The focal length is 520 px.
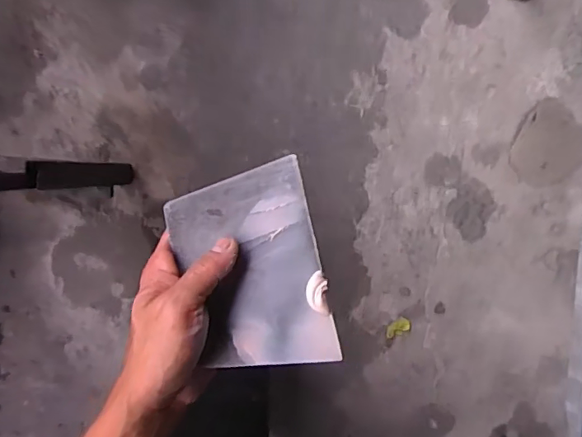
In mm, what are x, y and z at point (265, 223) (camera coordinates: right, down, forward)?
(-18, 3, 361)

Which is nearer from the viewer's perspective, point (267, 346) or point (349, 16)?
point (267, 346)

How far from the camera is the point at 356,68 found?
124.7 centimetres

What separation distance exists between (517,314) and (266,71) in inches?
34.79

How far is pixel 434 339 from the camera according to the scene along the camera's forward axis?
1.319 m

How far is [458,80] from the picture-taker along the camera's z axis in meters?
1.253

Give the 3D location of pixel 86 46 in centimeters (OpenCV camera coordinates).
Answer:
(-49.5, -41.5, 125.5)

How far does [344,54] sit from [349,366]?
0.778 m

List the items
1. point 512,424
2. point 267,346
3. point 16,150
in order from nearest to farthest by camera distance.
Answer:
1. point 267,346
2. point 16,150
3. point 512,424

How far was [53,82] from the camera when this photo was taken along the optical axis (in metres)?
1.217

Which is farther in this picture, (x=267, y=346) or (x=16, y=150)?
(x=16, y=150)

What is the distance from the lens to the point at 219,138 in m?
1.178

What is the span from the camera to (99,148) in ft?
4.043

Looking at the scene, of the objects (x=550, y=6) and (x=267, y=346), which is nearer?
(x=267, y=346)

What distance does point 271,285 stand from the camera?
355 mm

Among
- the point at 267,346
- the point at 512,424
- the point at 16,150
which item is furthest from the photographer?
the point at 512,424

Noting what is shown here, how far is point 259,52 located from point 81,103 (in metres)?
0.435

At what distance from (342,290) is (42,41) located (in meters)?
0.911

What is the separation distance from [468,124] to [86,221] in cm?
95.0

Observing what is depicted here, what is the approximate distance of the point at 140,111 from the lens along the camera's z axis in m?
1.233

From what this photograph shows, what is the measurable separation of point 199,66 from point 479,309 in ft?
3.007

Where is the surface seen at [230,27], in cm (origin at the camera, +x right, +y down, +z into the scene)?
(-14.1, -44.6, 121.2)

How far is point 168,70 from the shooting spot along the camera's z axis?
4.023ft
